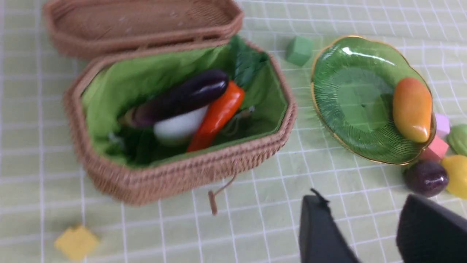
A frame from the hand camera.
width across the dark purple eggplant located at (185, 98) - 0.035 meters.
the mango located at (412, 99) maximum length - 0.114 meters.
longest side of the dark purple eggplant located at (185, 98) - 0.145 meters.
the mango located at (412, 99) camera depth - 0.580 meters.
